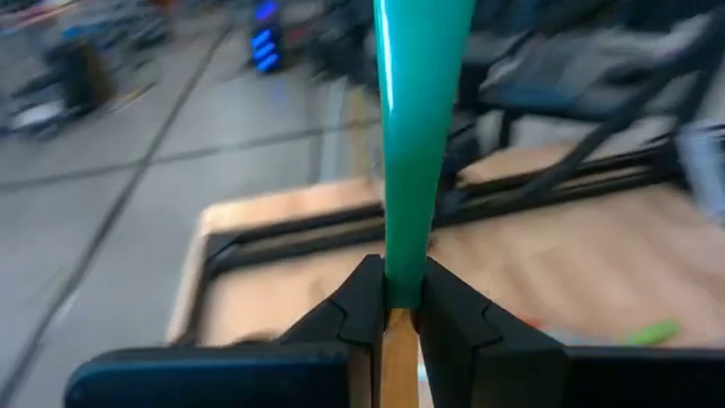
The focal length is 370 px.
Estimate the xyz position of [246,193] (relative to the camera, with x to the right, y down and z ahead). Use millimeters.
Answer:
(-715, -84, 2194)

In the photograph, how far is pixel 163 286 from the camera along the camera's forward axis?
1676mm

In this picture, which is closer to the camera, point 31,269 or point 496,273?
point 496,273

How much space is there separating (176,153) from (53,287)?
1.231 meters

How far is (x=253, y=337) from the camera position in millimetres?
443

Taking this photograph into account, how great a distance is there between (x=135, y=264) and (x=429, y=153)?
2.113 metres

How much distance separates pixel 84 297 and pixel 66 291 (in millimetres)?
131

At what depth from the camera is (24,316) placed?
1.628 metres

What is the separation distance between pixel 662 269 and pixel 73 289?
86.33 inches

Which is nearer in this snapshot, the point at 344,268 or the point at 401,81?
the point at 401,81

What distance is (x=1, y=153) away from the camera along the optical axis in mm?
2988

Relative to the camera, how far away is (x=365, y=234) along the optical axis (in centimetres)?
54.9

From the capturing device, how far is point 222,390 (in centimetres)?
3.6

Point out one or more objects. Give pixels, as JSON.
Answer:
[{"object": "wooden handle", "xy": [399, 358]}]

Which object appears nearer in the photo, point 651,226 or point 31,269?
point 651,226

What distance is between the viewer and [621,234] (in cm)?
51.3

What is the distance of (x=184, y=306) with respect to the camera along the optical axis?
0.479m

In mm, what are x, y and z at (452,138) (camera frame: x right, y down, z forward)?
(113, -89, 477)
